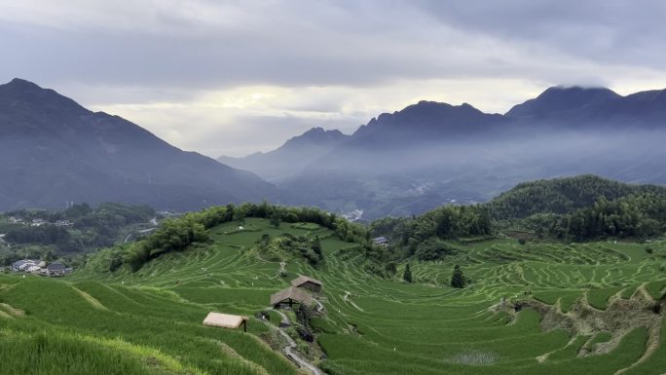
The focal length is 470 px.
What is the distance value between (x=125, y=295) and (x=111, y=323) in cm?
1241

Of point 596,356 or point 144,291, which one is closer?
point 596,356

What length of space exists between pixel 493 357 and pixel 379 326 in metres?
16.8

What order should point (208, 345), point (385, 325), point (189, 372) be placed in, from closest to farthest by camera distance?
point (189, 372), point (208, 345), point (385, 325)

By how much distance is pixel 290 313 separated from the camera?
40.8 metres

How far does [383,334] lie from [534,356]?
49.9ft

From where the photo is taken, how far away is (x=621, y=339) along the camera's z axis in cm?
3303

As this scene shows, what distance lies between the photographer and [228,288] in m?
59.9

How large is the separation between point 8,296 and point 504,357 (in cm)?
3590

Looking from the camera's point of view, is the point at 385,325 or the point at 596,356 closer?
the point at 596,356

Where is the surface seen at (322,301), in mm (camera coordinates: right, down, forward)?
(-1165, 12983, 54031)

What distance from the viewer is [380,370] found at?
29344 millimetres

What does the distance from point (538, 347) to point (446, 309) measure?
31.8 m

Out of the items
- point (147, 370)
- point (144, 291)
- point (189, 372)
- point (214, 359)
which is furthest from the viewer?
point (144, 291)

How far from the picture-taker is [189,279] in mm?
74125

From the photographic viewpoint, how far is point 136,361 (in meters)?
11.6

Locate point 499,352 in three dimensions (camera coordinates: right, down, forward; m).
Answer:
(13.66, 13.54, 39.00)

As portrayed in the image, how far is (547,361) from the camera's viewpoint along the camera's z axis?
33375 millimetres

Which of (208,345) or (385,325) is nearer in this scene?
(208,345)

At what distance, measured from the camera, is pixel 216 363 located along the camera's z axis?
15.1m

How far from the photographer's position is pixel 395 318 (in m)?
59.7

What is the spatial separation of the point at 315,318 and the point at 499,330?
729 inches

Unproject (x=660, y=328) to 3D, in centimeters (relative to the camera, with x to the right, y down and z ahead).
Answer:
(2167, 934, 3136)
